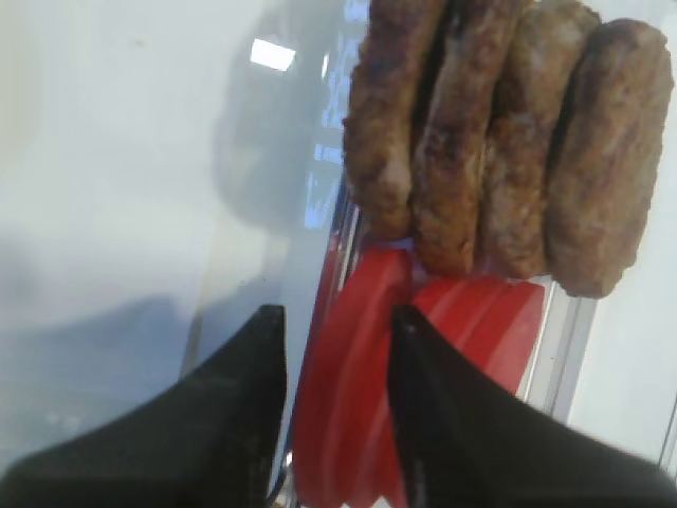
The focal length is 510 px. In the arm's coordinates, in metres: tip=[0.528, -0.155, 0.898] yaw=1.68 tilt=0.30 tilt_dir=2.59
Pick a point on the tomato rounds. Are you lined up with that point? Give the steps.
Tomato rounds: pixel (354, 402)
Where the gripper would land: (337, 340)
Gap right in the image ≈ 0.003 m
Gap up in the image ≈ -0.014 m
Image right, in the arm's axes = (cos(yaw), sin(yaw)) = (cos(1.68), sin(1.68)) = (-0.109, 0.994)
Image up, in the arm's axes = (-sin(yaw), cos(yaw)) = (-0.994, -0.109)
Move = gap right × image right + gap up × image up = 0.003 × (-0.109, 0.994) + (-0.014) × (-0.994, -0.109) = (0.014, 0.005) m
New position = tip + move = (0.528, -0.155) + (0.014, 0.005) = (0.542, -0.150) m
Length of the move = √(0.014² + 0.005²) = 0.015 m
Lined up (within 0.02 m)? 0.015 < 0.02, so yes
